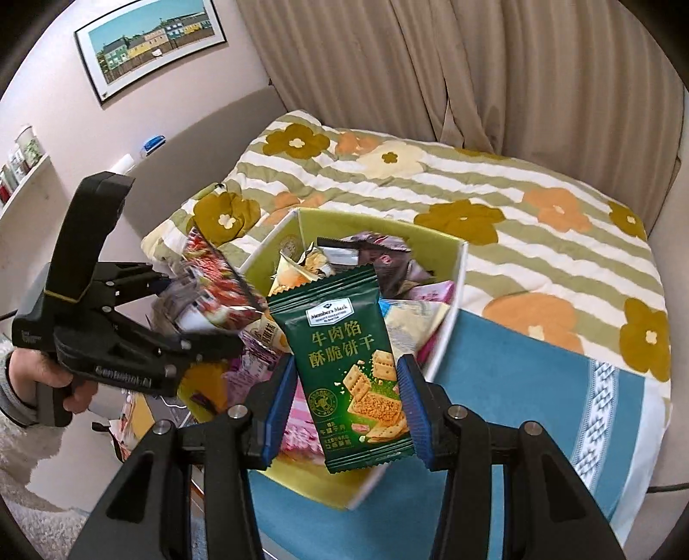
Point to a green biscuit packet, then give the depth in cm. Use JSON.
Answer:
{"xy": [349, 366], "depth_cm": 11.3}

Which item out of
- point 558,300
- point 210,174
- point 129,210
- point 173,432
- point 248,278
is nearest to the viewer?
point 173,432

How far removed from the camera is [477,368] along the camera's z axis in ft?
0.982

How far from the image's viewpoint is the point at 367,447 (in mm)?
107

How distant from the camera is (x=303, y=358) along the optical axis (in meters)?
0.114

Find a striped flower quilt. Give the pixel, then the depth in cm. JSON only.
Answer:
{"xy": [538, 181], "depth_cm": 72.6}

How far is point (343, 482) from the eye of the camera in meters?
0.176

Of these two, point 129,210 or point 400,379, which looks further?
point 129,210

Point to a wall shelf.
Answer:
(26, 186)

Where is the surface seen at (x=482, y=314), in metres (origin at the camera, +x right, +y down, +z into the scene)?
(0.303, 0.046, 0.530)

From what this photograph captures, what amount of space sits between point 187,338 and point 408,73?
1.298 metres

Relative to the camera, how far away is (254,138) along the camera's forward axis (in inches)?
44.48

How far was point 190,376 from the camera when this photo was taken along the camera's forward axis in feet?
0.709

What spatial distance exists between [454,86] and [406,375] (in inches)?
47.51

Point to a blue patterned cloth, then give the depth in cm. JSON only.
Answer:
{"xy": [538, 400], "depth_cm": 25.0}

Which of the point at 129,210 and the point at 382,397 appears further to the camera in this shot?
the point at 129,210

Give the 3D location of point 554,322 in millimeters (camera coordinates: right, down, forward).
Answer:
(482, 65, 468)

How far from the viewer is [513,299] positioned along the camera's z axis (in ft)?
1.738

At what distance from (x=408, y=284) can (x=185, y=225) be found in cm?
85.0

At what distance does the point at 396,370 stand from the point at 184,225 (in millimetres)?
947

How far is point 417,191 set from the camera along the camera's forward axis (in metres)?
0.830
